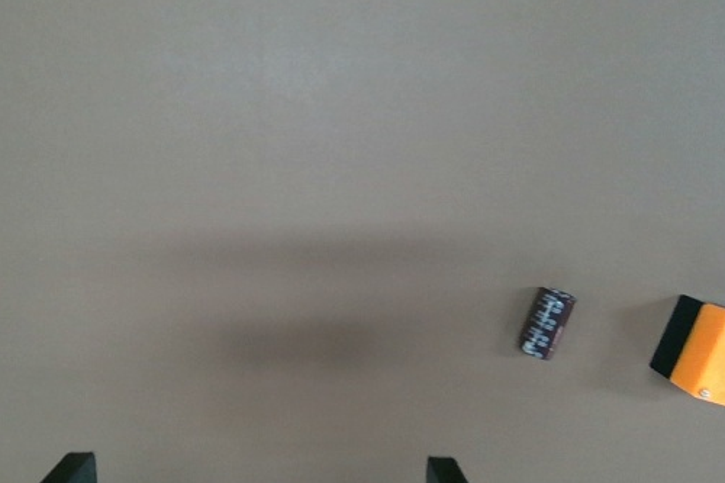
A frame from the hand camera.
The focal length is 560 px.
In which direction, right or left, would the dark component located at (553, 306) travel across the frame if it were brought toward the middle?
left

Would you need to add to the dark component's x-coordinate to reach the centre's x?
no

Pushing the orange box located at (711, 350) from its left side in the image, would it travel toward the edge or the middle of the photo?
the edge

